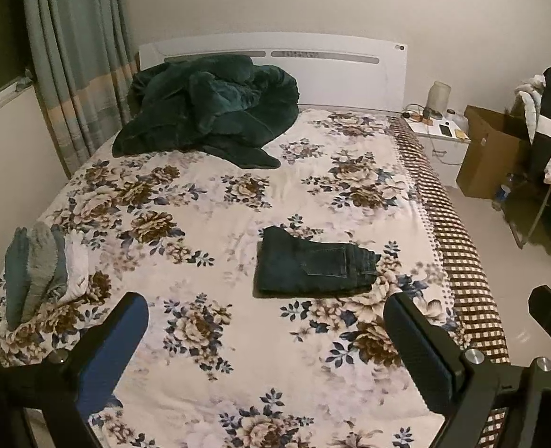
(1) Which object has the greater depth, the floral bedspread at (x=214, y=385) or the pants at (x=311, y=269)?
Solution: The pants.
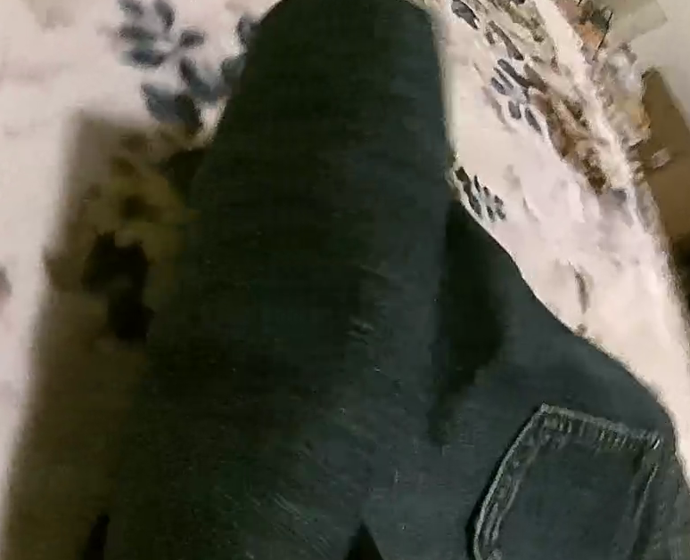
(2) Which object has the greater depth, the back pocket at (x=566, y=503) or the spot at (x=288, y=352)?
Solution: The back pocket at (x=566, y=503).
